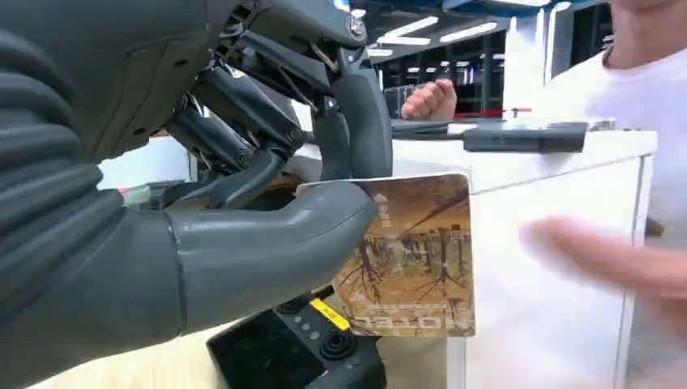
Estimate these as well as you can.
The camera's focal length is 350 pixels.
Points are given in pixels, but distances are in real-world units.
line length the spot at pixel (592, 145) to the spot at pixel (628, 317)	6.9 inches
the spot at pixel (375, 352) camera distance	13.0 inches
est. distance the spot at pixel (659, 95) to the spot at pixel (375, 352)	19.8 inches
Distance (the spot at pixel (208, 346), the spot at pixel (682, 66))	26.7 inches
